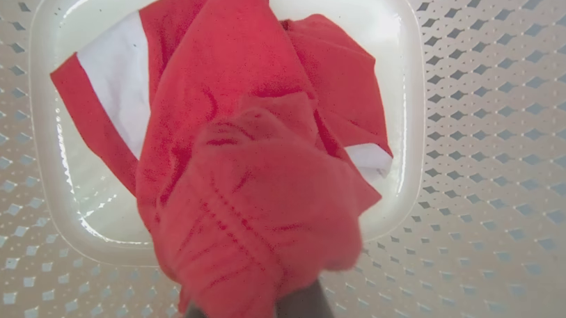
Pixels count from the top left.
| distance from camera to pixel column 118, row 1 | 0.215 meters. |
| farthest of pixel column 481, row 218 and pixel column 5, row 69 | Pixel column 481, row 218. |
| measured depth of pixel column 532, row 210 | 0.190 meters. |
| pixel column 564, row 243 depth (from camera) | 0.169 meters. |
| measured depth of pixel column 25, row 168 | 0.178 meters. |
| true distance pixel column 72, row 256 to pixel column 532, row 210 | 0.264 meters. |
